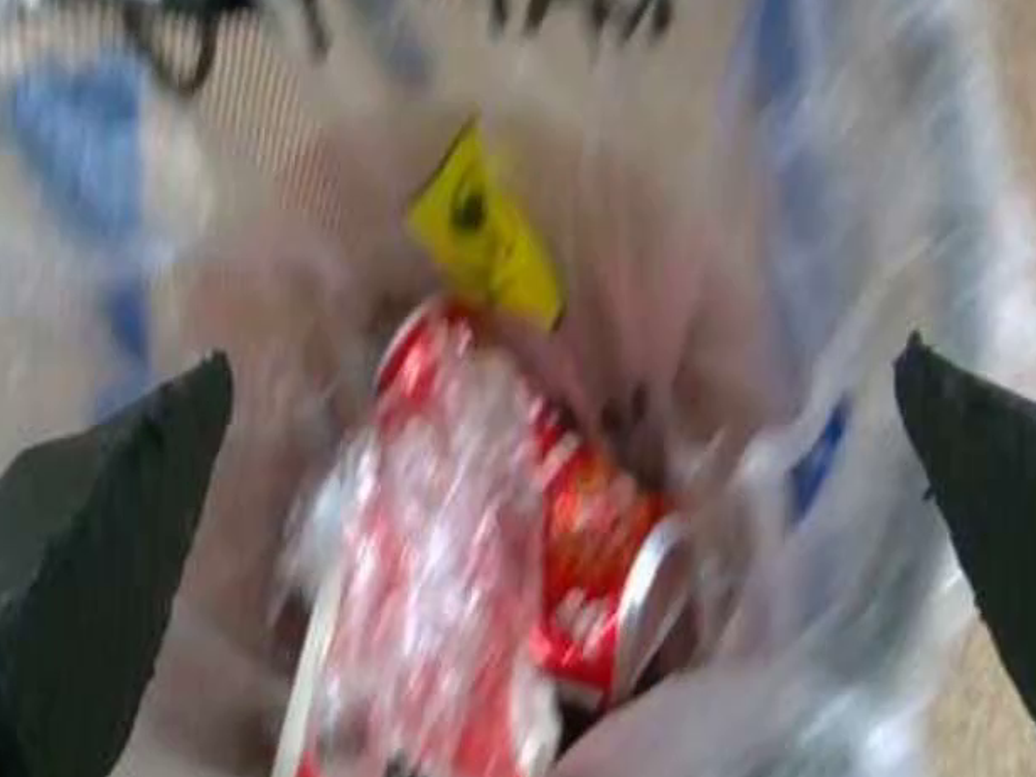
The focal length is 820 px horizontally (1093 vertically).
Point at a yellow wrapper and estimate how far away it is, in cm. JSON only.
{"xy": [485, 225], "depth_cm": 28.2}
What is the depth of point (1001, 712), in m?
0.480
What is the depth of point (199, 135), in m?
0.239
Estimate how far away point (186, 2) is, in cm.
21.8
